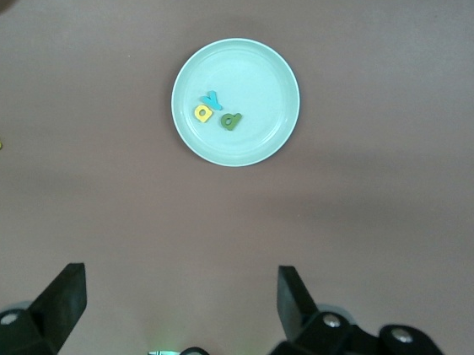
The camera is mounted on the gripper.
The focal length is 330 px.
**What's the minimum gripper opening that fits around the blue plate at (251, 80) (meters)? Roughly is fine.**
0.20 m.

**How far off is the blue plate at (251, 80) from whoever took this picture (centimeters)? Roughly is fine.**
52 cm.

